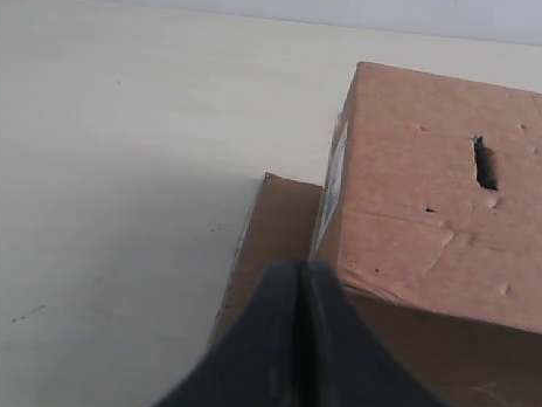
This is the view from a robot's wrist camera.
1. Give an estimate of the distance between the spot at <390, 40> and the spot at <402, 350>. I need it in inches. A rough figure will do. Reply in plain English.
Measured point to point, the spot at <390, 40> and the spot at <402, 350> are 19 inches apart.
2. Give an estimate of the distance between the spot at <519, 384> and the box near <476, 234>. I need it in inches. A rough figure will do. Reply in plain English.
Measured point to point, the spot at <519, 384> and the box near <476, 234> are 2 inches apart.
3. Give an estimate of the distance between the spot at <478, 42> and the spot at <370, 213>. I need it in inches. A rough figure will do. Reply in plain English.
Measured point to point, the spot at <478, 42> and the spot at <370, 213> are 20 inches apart.
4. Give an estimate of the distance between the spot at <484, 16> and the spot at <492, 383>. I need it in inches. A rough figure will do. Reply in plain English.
Measured point to point, the spot at <484, 16> and the spot at <492, 383> are 21 inches apart.
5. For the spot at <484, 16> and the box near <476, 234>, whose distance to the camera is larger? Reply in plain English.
Ranking the spot at <484, 16> and the box near <476, 234> by depth, the farther comes out as the spot at <484, 16>.
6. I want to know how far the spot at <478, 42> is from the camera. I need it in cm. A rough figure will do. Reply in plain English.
The spot at <478, 42> is at a depth of 66 centimetres.
